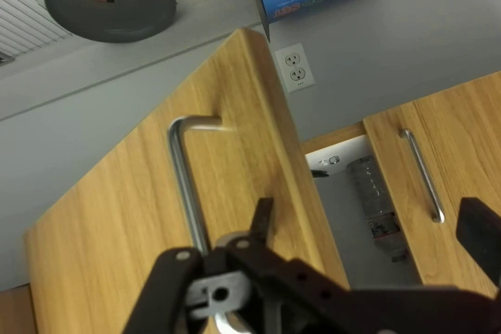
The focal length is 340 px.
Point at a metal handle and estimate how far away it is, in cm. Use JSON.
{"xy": [407, 133], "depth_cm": 37.6}
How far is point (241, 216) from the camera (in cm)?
16.5
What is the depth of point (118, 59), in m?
0.886
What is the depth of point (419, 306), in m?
0.089
